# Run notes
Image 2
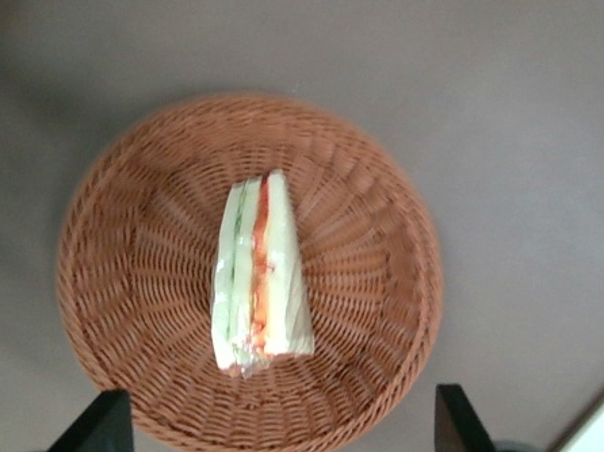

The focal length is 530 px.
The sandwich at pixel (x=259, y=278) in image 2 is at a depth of 0.368 m.
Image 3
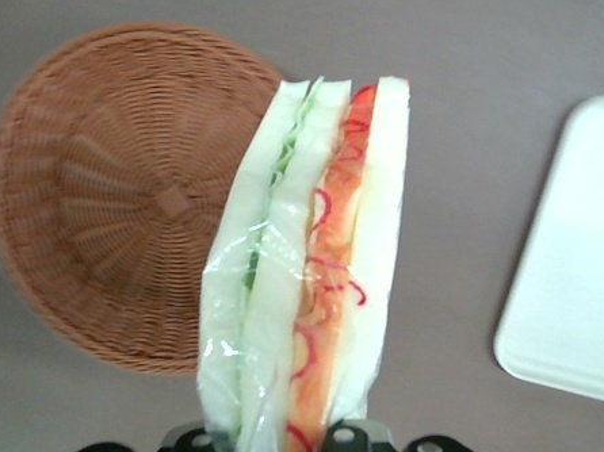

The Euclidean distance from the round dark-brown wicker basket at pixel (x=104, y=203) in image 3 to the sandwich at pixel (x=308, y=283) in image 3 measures 0.409 m.
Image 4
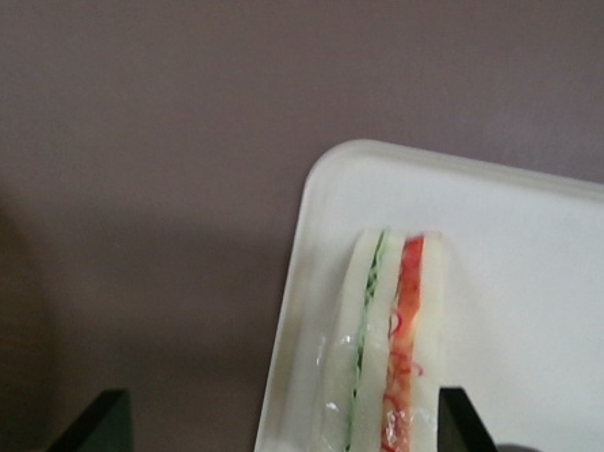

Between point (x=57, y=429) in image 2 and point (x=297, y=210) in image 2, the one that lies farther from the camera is point (x=57, y=429) in image 2.
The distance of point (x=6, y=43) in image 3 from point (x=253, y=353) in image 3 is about 0.480 m.
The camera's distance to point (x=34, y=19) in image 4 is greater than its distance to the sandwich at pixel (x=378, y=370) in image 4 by 0.087 m.
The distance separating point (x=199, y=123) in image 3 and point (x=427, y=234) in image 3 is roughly 0.225 m.
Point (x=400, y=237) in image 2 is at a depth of 0.415 m.
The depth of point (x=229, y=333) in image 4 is 0.323 m.
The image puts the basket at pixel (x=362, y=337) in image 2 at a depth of 0.455 m.
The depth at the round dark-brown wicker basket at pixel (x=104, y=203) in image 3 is 0.495 m.
